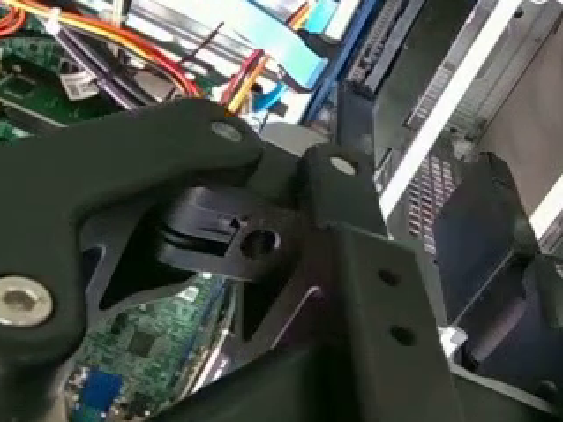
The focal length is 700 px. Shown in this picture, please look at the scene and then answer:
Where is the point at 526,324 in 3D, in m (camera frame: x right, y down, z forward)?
(0.041, 0.019, 0.113)

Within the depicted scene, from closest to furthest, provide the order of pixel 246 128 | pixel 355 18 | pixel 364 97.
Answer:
pixel 246 128
pixel 364 97
pixel 355 18

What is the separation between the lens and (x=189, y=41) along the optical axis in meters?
0.363

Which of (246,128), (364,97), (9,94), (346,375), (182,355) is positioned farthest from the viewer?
(182,355)

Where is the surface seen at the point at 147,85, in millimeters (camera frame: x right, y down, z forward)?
(-59, -56, 320)

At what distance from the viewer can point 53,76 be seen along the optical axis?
0.367 meters

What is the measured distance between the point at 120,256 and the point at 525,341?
2.55 inches

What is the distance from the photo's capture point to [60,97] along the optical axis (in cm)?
35.8

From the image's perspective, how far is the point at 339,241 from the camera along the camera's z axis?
93 mm

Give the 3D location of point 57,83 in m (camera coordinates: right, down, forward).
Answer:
(-0.112, -0.064, 0.366)

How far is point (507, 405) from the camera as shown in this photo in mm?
88

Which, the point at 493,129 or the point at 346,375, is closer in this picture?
the point at 346,375

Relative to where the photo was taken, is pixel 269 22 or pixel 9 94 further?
pixel 9 94

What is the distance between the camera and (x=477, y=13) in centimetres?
18.9

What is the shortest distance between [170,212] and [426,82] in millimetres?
115

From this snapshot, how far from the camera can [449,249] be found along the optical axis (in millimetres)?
147

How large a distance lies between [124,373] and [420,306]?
1.365 ft

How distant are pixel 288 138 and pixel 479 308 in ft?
0.155

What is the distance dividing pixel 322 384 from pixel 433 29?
5.38 inches

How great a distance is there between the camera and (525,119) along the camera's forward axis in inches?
12.11

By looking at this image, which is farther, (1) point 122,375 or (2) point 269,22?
(1) point 122,375

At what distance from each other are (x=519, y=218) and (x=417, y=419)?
7.2cm

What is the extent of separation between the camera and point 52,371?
0.069 m
